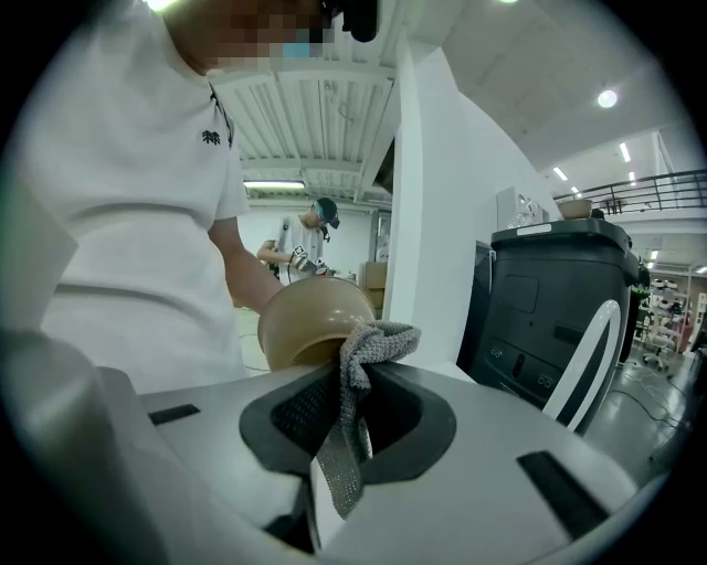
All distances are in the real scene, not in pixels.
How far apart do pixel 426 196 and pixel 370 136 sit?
1967mm

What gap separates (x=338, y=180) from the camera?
297.0 cm

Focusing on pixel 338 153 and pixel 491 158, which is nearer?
pixel 491 158

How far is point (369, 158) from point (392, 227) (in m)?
1.239

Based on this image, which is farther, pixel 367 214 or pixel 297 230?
pixel 367 214

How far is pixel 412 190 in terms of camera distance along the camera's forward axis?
57.0 centimetres

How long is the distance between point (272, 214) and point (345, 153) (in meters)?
1.977

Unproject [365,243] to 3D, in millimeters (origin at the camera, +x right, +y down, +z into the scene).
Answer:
(255, -777, 3408)

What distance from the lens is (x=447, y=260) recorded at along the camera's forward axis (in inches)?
20.91

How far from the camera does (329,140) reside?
1.883 metres

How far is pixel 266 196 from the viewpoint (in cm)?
322.3

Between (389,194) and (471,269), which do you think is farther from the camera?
(389,194)

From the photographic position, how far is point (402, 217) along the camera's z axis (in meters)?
0.675

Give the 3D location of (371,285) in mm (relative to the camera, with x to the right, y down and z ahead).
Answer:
(187, 43, 1647)

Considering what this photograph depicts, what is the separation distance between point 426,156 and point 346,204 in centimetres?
310.5

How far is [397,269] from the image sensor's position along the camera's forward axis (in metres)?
0.707

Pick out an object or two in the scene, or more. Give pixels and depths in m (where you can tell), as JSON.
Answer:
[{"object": "bowl", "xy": [309, 321]}, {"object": "cloth", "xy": [361, 358], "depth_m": 0.093}]

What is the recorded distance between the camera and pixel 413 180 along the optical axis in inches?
22.10
